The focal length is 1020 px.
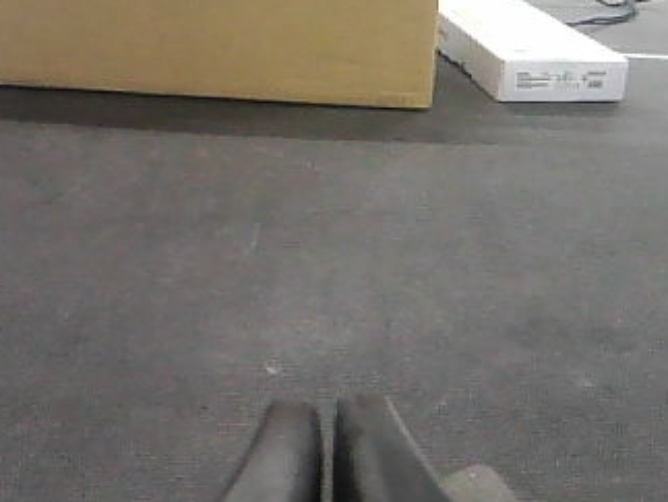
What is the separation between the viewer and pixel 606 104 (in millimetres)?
1102

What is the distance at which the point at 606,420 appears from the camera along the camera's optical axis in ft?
1.623

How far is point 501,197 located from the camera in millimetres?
800

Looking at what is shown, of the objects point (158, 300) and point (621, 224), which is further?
point (621, 224)

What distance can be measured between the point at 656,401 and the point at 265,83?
623 mm

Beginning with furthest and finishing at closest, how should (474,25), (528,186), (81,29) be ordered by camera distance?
(474,25) > (81,29) > (528,186)

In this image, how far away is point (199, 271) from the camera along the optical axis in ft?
2.098

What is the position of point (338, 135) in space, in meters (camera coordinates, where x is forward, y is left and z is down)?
(0.944, -0.003, -0.107)

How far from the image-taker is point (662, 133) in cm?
100.1

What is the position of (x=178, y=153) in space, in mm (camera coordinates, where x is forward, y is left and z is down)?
(876, 134, -84)

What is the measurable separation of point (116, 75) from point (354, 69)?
24.4 centimetres

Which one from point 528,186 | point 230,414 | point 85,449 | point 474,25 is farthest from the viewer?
point 474,25

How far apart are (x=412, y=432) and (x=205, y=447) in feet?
0.311

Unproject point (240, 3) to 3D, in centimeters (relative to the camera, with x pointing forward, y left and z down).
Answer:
(100.4, 9.3, -24.6)

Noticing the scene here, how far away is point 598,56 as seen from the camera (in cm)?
111.6

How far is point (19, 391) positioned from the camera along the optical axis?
0.496 metres

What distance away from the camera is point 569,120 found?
3.374 feet

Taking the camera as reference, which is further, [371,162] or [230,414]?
[371,162]

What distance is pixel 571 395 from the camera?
0.515 meters

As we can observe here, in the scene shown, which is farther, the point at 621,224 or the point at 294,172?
the point at 294,172

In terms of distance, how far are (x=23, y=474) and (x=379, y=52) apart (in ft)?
2.227

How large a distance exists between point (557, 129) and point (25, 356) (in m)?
0.629
